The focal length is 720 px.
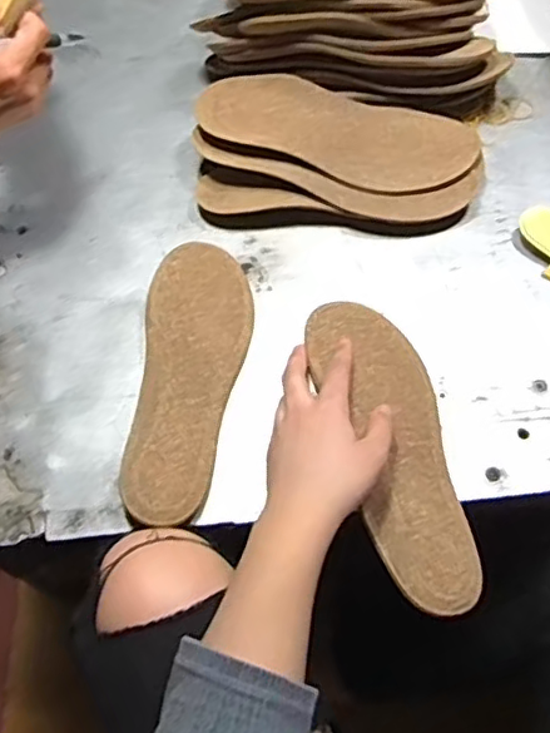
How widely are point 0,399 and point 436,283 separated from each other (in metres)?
0.379

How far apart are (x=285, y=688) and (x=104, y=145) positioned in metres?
0.533

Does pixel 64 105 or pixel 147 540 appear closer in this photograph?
pixel 147 540

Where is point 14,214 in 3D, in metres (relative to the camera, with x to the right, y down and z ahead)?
(-0.250, -0.145, 0.677)

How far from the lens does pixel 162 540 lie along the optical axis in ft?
1.634

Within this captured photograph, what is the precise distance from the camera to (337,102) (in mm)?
661

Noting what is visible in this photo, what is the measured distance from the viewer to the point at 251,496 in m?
0.541

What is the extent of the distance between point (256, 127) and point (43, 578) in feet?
2.043

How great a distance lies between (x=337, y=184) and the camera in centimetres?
63.8

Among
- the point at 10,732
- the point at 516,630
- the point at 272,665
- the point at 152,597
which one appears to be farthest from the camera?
the point at 10,732

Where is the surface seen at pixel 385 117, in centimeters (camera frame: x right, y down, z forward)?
(10.5, -23.7, 66.8)

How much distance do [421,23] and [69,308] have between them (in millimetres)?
425

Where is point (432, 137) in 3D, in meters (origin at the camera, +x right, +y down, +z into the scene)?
(0.148, -0.215, 0.661)

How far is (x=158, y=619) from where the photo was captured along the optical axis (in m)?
0.452

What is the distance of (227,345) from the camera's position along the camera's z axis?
0.585 metres

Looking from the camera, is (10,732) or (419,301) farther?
(10,732)

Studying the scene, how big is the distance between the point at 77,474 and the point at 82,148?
34.1 cm

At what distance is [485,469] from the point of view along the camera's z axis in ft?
1.776

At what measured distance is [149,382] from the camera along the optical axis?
1.867 feet

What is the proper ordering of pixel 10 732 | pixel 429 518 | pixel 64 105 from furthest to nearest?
1. pixel 10 732
2. pixel 64 105
3. pixel 429 518

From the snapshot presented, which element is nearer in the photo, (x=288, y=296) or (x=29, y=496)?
(x=29, y=496)

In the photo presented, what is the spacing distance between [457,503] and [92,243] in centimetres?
39.4

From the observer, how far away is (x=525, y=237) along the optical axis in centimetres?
62.1
